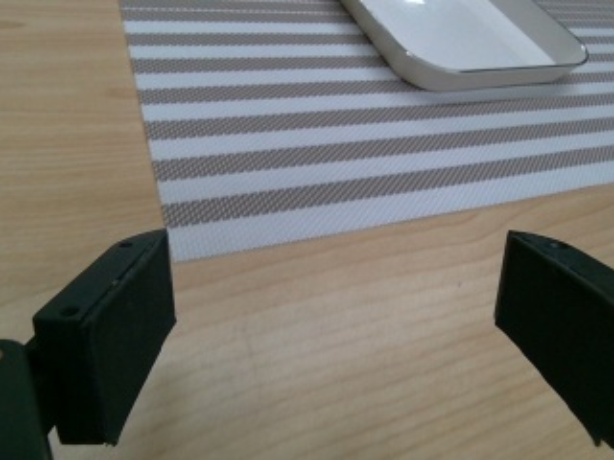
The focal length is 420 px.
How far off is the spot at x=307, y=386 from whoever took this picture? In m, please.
Approximately 0.133 m.

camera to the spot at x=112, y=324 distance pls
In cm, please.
Approximately 6.7 cm.

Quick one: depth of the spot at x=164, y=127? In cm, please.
It's roughly 17.8 cm from the lens.

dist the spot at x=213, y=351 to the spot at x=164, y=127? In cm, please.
Approximately 10.0 cm.

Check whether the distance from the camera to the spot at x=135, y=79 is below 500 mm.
yes

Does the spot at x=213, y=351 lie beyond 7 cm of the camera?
yes

